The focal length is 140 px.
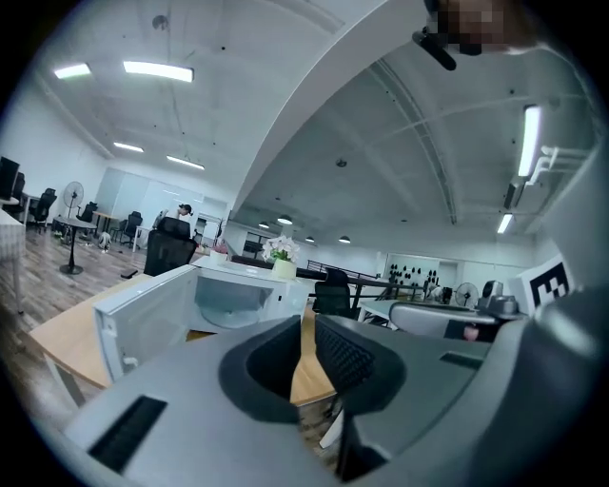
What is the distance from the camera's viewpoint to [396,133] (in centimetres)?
153.4

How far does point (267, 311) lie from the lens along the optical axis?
1.698 ft

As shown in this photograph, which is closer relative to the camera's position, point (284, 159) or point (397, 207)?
point (284, 159)

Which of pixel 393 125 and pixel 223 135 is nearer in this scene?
pixel 393 125

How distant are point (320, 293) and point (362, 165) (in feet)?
7.816

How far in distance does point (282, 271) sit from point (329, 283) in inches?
29.11

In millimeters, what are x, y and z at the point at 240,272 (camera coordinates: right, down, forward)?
(-229, 101, 477)

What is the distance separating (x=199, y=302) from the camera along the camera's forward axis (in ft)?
1.690

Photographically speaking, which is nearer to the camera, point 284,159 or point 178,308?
point 178,308

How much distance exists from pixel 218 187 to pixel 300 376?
4.994 meters

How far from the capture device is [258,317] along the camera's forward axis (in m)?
0.586

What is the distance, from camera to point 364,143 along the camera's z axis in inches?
73.55

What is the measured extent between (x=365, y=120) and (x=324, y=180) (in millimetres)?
1563

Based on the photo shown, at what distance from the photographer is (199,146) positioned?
259.2cm

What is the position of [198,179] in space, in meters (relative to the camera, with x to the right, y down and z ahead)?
(-3.291, -2.001, 3.613)

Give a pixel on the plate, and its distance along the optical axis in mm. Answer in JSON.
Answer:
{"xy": [228, 314], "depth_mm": 528}

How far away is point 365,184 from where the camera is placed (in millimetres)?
2818

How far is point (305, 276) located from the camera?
1.250 m

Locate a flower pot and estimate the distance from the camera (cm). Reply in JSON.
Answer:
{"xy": [283, 257], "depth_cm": 61.0}
